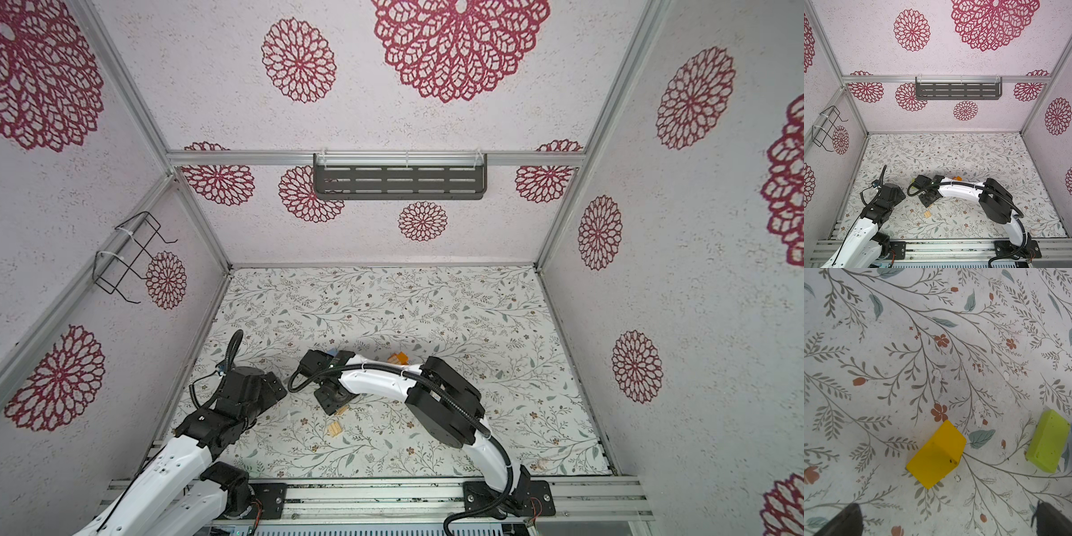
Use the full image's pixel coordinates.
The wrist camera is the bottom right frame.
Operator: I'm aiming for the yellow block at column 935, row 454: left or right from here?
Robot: Left for the yellow block at column 935, row 454.
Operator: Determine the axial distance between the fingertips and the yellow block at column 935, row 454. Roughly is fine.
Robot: 6 cm in the pointing direction.
